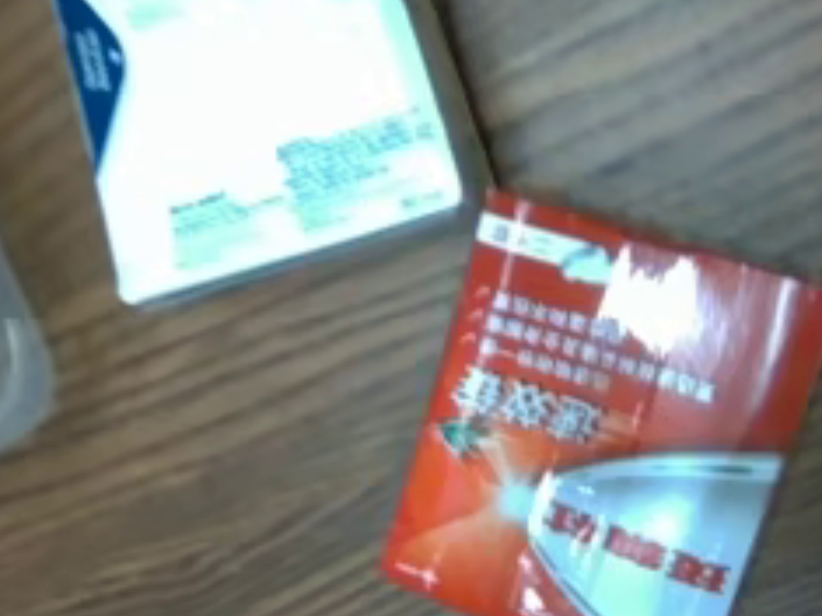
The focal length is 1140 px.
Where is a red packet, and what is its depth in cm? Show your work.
Location: (634, 351)
Edge pixels: (434, 390), (766, 500)
Size in pixels = √((766 - 434)² + (500 - 390)²) = 350 px
Real size ≈ 6.8 cm
Distance from the camera = focal length · real size / size in pixels = 1140 · 6.8 / 350 = 22.1 cm
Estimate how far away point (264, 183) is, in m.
0.237
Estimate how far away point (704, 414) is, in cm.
21.7
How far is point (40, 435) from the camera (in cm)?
30.5
